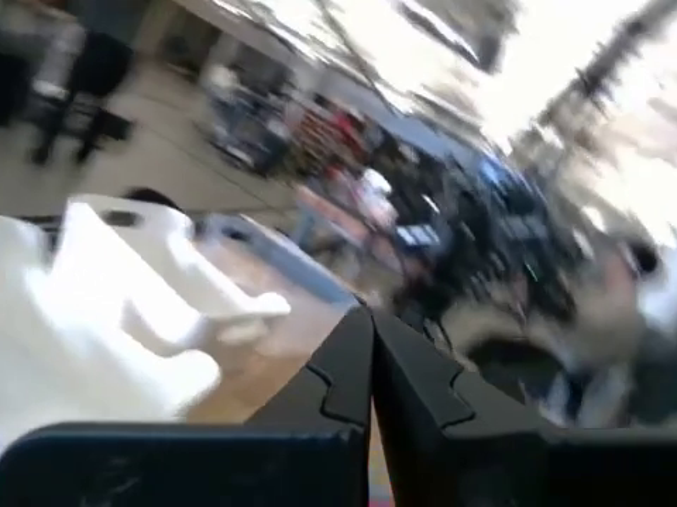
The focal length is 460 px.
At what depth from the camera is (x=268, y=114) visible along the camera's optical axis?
4729mm

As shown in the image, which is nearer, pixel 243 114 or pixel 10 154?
pixel 10 154

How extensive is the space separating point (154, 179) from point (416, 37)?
265.4cm

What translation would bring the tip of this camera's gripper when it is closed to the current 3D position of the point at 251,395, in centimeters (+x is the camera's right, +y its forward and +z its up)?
(-8.9, 31.9, -11.4)

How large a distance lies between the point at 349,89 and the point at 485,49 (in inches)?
49.96

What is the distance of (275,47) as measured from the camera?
465.1 centimetres

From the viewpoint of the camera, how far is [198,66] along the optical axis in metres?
4.93

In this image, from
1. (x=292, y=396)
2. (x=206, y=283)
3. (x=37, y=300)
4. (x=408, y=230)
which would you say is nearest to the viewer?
(x=292, y=396)

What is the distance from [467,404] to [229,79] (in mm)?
5265

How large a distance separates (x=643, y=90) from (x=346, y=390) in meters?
4.32

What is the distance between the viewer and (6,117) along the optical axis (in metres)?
3.07

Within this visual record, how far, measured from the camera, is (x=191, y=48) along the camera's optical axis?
4.92 meters

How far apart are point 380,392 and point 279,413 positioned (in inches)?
1.26

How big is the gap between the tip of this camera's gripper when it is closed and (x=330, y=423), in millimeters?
52

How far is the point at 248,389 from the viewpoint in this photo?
0.43 m

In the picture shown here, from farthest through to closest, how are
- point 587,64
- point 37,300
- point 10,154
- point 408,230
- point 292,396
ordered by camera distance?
point 587,64 > point 10,154 > point 408,230 > point 37,300 > point 292,396

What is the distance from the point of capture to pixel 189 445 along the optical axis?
34 mm

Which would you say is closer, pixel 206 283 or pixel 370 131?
pixel 206 283

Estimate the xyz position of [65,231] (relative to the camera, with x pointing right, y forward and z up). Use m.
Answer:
(-0.255, 0.417, 0.020)

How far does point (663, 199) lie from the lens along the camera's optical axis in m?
3.51

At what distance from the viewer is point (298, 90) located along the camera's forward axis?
460.7cm

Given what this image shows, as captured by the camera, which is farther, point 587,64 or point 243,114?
point 243,114

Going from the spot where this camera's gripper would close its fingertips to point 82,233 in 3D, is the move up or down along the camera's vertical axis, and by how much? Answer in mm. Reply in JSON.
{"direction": "up", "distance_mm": 39}

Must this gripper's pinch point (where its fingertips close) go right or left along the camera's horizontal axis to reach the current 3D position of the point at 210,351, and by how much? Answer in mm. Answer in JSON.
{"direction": "left", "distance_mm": 115}

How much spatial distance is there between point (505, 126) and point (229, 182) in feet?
8.64

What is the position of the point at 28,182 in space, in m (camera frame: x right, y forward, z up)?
(-1.785, 2.561, 0.411)

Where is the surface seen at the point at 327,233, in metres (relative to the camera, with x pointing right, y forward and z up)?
(-0.048, 1.986, 0.088)
